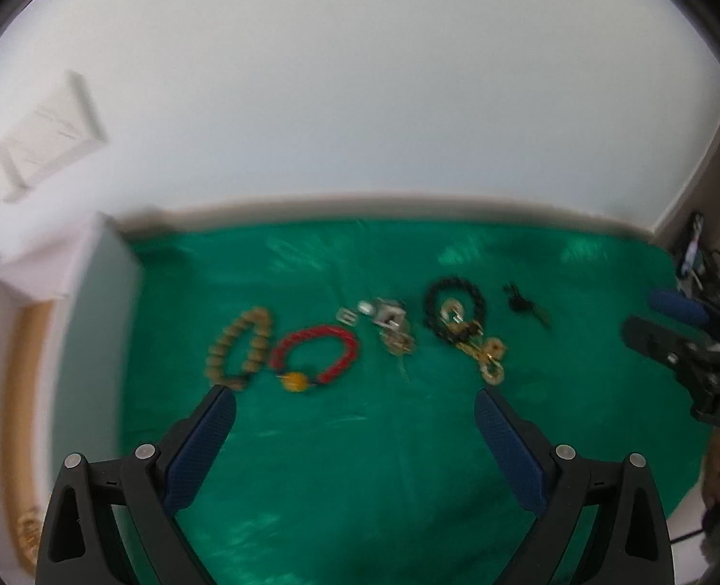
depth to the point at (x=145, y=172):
23 cm.
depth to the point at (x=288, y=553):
16 cm.
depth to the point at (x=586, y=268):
32 cm.
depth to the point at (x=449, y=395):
24 cm.
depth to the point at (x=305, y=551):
16 cm.
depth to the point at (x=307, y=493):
19 cm.
